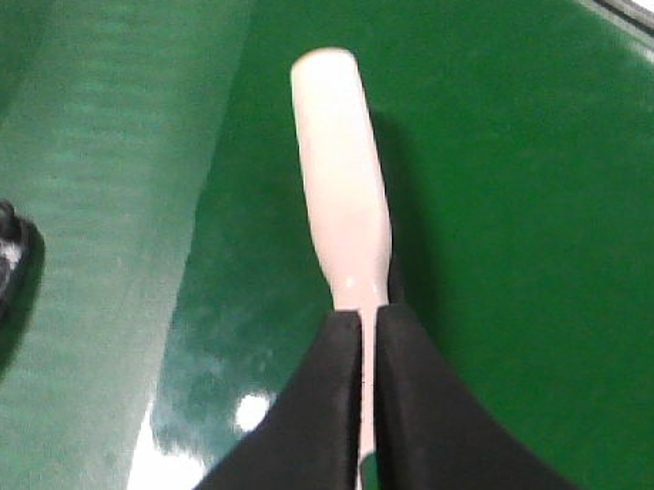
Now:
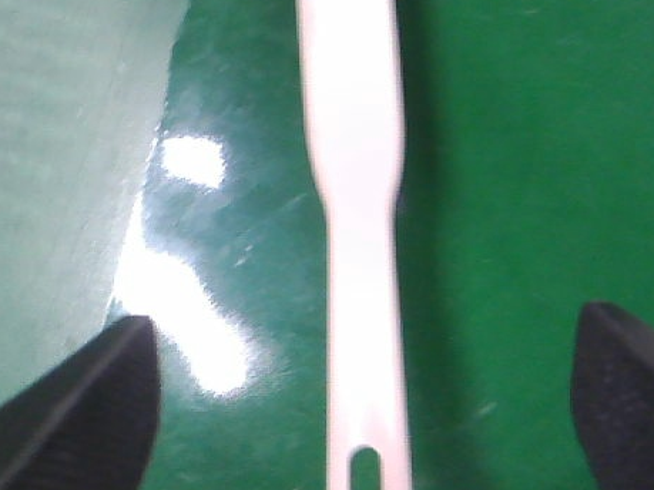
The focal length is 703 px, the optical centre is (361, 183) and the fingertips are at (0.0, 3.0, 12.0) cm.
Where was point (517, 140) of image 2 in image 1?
[497, 234]
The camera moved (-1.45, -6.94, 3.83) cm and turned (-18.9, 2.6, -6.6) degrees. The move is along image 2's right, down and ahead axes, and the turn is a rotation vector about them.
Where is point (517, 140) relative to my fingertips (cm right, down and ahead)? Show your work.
Same point in image 1: (497, 234)
Lens distortion: small
Corrected for the turn = (497, 234) rotated by (18.9, -2.6, 6.6) degrees = (474, 13)
Shift in y = 13 - 140 = -127 px
Pixels from centre = 13 - 183 = -170 px
Depth = (focal length * move down - pixels from centre * move ahead) / shift = (703 * (-6.94) - (-170) * 3.83) / (-127) = (-4878.82 - (-651.1)) / (-127) = -4227.72 / (-127) = 33.3 cm
Right of the camera = (x - centre x) * depth / focal length = (517 - 361) * 33.3 / 703 = 7.4 cm
Down from the camera = (y - centre y) * depth / focal length = (140 - 183) * 33.3 / 703 = -2.0 cm
Offset = (right, down, depth) - fingertips = (7.4, -2.0, 33.3) - (0.0, 3.0, 12.0) = (7.4, -5.0, 21.3) cm
Would the fingertips close on that exact spot? no
